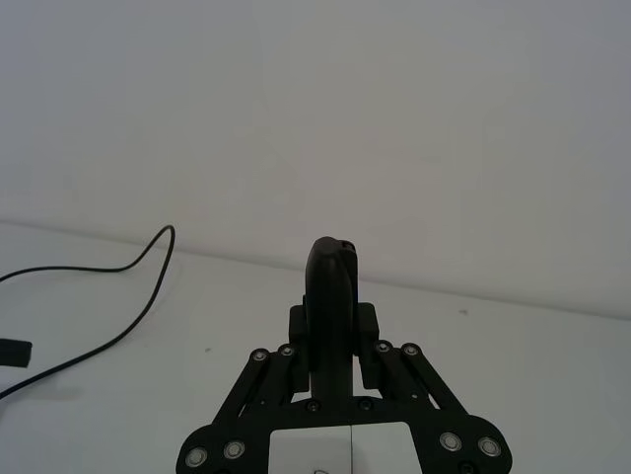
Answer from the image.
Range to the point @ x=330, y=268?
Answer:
approx. 0.146 m
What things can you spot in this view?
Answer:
I can see a black gripper, a black cable, part of a small dark object, a white surface and a pale wall.
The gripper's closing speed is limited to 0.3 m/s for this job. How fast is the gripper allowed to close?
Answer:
Up to 0.3 m/s
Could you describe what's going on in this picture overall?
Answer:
A black mechanical gripper reaches in from the bottom of the view, over a plain white surface with a pale wall behind it. A thin black cable loops across the left side, and part of a small dark object shows at the left edge.
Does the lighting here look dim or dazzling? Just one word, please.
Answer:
Dim
